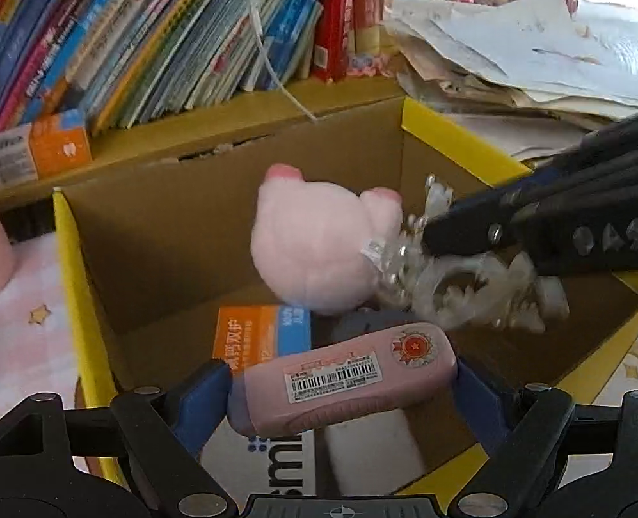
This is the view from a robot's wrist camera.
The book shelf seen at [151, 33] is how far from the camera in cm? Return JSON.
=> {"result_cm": 41.2}
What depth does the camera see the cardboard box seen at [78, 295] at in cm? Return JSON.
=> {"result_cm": 17.8}
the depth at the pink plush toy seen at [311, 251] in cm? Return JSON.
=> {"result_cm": 24.2}
